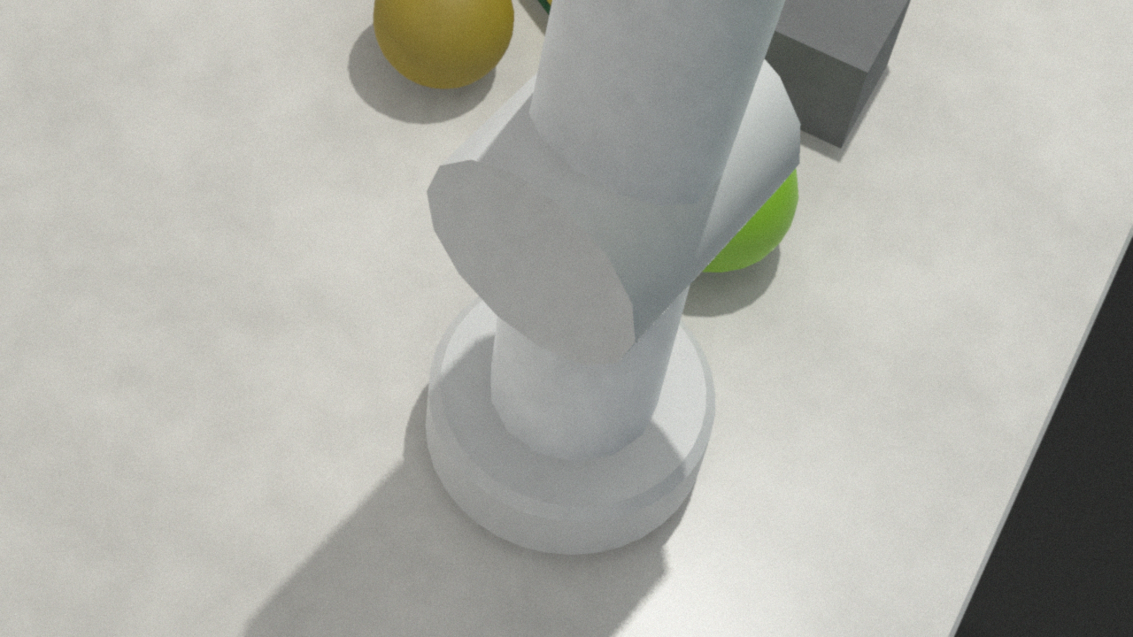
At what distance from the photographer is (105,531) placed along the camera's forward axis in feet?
2.487

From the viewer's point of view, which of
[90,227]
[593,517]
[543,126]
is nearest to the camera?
[543,126]

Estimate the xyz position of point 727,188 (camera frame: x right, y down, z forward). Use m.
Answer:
(0.048, -0.038, 0.632)

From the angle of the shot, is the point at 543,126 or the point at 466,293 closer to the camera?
the point at 543,126

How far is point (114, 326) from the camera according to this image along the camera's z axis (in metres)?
0.801

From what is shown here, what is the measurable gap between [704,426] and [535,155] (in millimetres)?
187

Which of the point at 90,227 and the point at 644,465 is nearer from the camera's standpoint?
the point at 644,465

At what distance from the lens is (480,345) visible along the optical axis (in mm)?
772

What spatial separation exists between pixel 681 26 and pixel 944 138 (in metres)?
0.368

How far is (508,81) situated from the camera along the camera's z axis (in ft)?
2.883

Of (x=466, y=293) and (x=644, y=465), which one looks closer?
(x=644, y=465)

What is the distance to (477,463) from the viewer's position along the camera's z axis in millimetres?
747

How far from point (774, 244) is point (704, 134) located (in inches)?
9.10

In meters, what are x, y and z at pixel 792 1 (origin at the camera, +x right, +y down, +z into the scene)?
(0.090, -0.126, 0.849)

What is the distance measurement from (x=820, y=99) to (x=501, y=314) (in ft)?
0.799

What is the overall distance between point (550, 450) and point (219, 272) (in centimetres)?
15.9

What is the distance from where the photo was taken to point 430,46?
833 mm

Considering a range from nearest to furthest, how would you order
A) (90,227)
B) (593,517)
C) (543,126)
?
1. (543,126)
2. (593,517)
3. (90,227)

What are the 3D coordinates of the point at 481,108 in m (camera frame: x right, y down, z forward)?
(-0.035, -0.086, 0.870)

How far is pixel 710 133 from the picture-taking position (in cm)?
59.0

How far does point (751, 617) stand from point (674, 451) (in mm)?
67

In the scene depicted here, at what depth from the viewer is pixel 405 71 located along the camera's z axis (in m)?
0.848

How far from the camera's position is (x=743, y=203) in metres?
0.643
